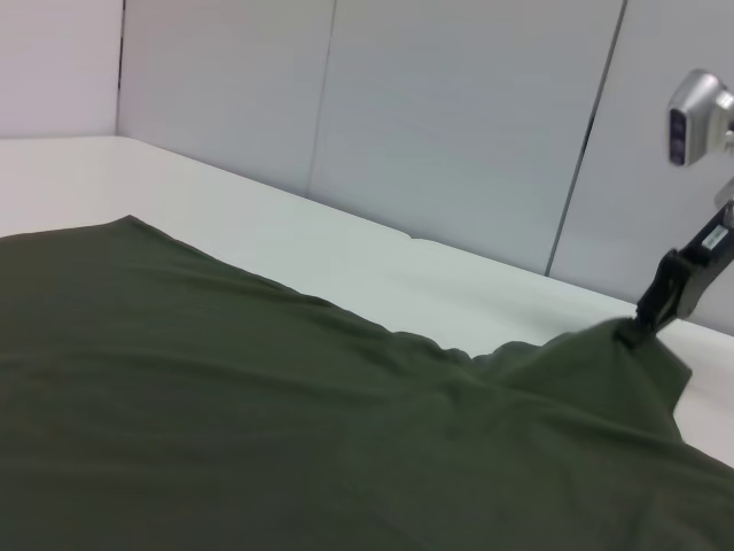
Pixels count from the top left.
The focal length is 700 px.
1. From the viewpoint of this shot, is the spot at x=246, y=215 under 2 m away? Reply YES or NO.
YES
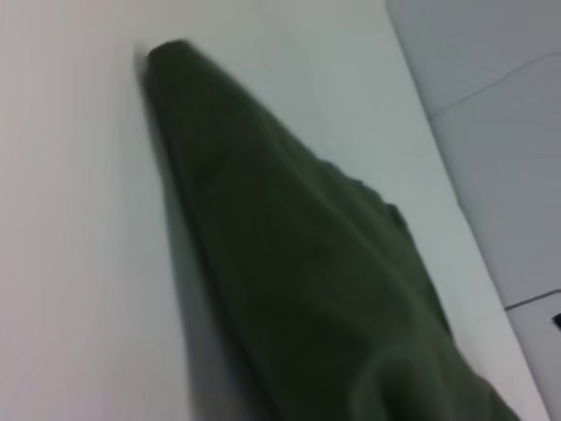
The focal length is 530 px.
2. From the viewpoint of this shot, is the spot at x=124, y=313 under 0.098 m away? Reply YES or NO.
NO
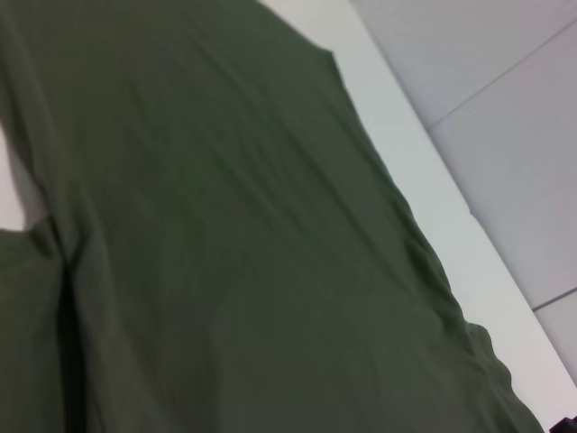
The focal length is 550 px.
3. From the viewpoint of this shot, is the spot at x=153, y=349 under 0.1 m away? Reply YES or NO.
NO
